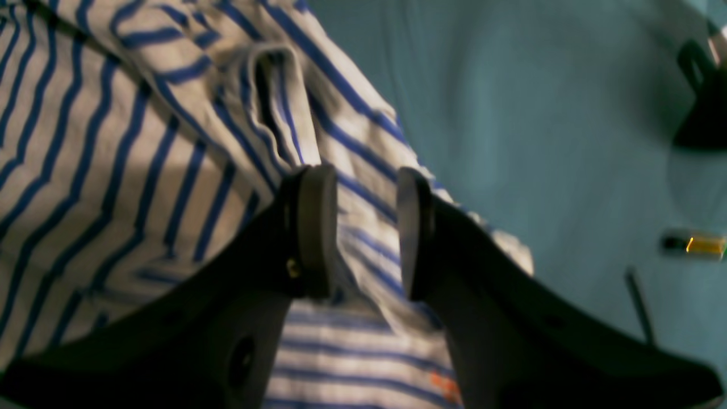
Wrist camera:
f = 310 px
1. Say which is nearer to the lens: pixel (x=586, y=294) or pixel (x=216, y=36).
Of pixel (x=586, y=294) and pixel (x=216, y=36), the camera is closer to pixel (x=216, y=36).
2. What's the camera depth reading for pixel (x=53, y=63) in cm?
Pixel (x=53, y=63) sits 15.6 cm from the camera.
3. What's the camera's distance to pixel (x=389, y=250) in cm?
Pixel (x=389, y=250) appears at a camera distance of 17.3 cm.
